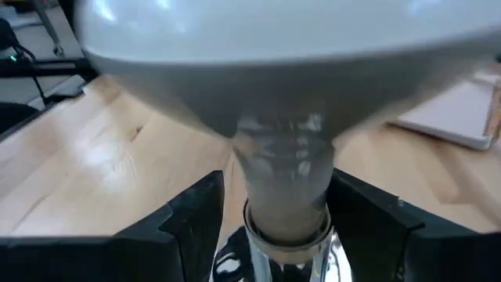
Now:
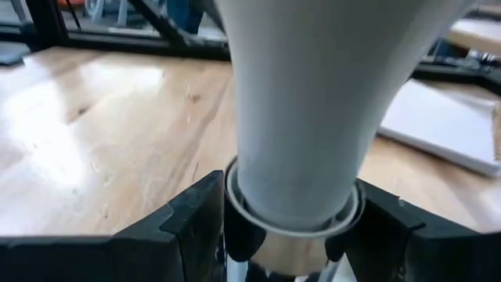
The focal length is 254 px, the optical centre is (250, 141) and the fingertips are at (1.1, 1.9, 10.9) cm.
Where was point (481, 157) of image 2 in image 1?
[472, 133]
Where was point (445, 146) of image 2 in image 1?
[444, 128]
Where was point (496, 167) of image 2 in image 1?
[483, 142]
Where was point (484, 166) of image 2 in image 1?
[473, 141]
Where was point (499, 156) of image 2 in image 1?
[487, 131]
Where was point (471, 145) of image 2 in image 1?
[465, 123]
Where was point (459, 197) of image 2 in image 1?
[449, 171]
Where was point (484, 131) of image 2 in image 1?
[484, 107]
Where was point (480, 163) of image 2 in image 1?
[470, 139]
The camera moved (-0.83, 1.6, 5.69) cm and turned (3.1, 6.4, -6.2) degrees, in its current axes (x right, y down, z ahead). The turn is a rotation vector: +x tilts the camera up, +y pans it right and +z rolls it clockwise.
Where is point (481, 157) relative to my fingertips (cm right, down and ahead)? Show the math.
Same point in image 1: (472, 133)
Lens distortion: small
With the camera's turn undone = (472, 133) rotated by (-3.1, -6.4, 6.2) degrees = (426, 167)
Disparity in x = 426 − 481 = -55 px
Pixels from centre = 426 − 250 = 176 px
Depth = (focal length × move right − pixels from centre × move ahead) / disparity = (254 × (-0.83) − 176 × 5.69) / (-55) = (-210.82 − 1001.44) / (-55) = -1212.26 / (-55) = 22.0 cm
Right of the camera ≈ 20.3 cm
Down from the camera ≈ 1.4 cm
From the fingertips = (right, down, depth) − fingertips = (20.3, 1.4, 22.0) − (1.1, 1.9, 10.9) = (19.2, -0.5, 11.1) cm
Would the fingertips close on that exact spot? no
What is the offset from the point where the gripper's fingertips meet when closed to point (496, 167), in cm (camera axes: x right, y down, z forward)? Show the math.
Same point in image 1: (483, 142)
Lens distortion: small
With the camera's turn undone = (483, 142) rotated by (-3.1, -6.4, 6.2) degrees = (434, 177)
Disparity in x = 434 − 496 = -62 px
Pixels from centre = 434 − 250 = 184 px
Depth = (focal length × move right − pixels from centre × move ahead) / disparity = (254 × (-0.83) − 184 × 5.69) / (-62) = (-210.82 − 1046.96) / (-62) = -1257.78 / (-62) = 20.3 cm
Right of the camera ≈ 19.9 cm
Down from the camera ≈ 2.1 cm
From the fingertips = (right, down, depth) − fingertips = (19.9, 2.1, 20.3) − (1.1, 1.9, 10.9) = (18.8, 0.2, 9.4) cm
Would the fingertips close on that exact spot? no
